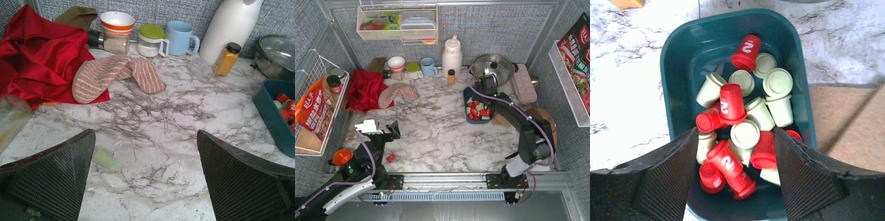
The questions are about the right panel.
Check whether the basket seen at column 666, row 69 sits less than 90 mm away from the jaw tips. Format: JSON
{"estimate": false}
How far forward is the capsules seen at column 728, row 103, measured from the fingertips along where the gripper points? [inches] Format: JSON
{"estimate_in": 2.3}
